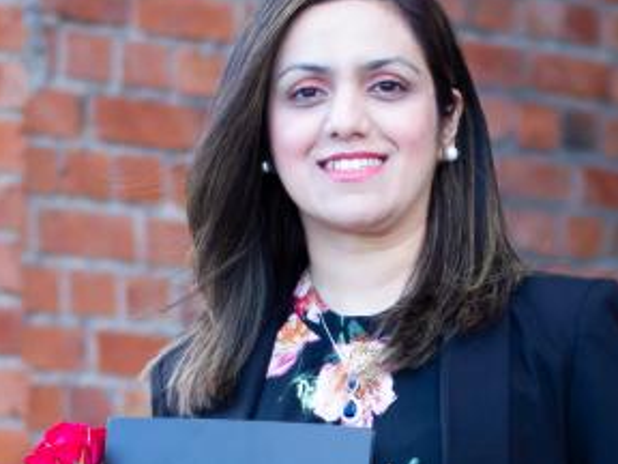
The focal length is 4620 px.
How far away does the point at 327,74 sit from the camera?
18.5 feet

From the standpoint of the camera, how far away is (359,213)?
5.61 meters

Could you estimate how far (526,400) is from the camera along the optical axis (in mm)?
5473

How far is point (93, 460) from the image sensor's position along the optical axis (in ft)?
17.9

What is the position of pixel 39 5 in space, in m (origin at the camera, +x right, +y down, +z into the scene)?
(-0.50, -0.42, 8.62)

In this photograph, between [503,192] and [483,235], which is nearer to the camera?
[483,235]

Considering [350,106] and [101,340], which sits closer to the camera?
[350,106]

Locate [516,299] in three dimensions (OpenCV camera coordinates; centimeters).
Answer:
(25, 8, 568)

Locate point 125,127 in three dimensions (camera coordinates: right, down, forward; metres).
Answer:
(-0.35, -0.20, 8.82)

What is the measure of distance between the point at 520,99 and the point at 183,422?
175 inches

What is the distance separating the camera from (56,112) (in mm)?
8665

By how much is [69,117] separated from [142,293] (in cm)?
38

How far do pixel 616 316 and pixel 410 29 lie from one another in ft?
1.45

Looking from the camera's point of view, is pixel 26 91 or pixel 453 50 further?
pixel 26 91

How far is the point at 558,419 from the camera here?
550 centimetres

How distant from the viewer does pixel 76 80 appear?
8708 millimetres

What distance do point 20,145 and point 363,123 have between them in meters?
2.99

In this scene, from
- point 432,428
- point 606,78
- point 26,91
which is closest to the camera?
point 432,428

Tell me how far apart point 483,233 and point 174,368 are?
19.8 inches

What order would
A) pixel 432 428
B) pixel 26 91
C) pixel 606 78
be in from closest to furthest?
pixel 432 428 < pixel 26 91 < pixel 606 78

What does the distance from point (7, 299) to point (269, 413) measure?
273 cm

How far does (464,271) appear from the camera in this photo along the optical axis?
567cm

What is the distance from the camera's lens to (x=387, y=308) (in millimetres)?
5724
